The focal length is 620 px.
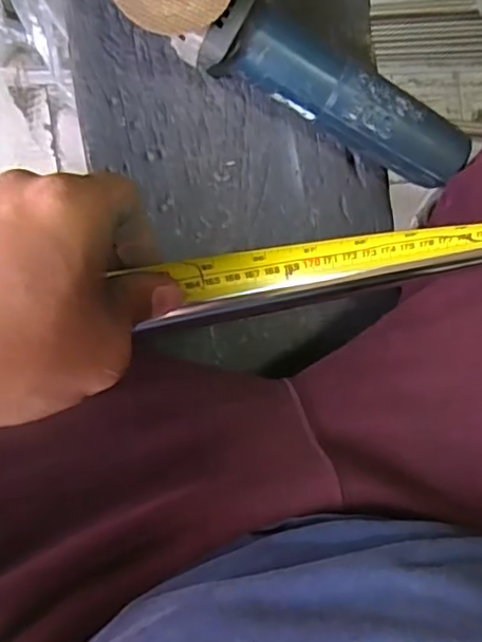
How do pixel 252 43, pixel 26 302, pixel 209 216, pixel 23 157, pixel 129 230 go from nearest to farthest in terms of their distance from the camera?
pixel 26 302
pixel 129 230
pixel 252 43
pixel 209 216
pixel 23 157

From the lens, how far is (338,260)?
0.31 meters

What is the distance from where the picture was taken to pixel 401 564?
0.28 meters

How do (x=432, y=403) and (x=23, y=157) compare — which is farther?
(x=23, y=157)

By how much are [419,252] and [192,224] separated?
0.25 m

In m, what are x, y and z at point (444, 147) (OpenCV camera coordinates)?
(0.155, -0.133, 0.472)

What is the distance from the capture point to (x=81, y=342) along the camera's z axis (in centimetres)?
23.8

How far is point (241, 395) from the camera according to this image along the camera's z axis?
41.0cm

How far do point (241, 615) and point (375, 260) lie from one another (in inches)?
7.04

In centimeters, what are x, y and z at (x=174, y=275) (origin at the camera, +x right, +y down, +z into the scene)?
(-3.2, -2.2, 30.5)

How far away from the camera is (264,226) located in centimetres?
52.6

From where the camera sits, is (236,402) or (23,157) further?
(23,157)

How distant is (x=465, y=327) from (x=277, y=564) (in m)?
0.18

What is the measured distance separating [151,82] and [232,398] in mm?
273

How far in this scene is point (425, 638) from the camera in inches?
9.43

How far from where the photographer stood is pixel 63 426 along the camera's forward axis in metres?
0.35

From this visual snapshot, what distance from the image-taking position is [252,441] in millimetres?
378

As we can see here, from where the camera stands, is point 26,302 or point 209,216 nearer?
point 26,302

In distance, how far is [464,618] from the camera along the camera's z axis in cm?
24.8

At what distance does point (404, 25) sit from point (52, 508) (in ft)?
2.85

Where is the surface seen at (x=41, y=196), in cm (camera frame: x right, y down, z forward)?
(-7.4, -4.6, 23.8)

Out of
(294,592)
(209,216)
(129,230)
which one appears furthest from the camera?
(209,216)

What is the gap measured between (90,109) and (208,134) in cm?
9.6
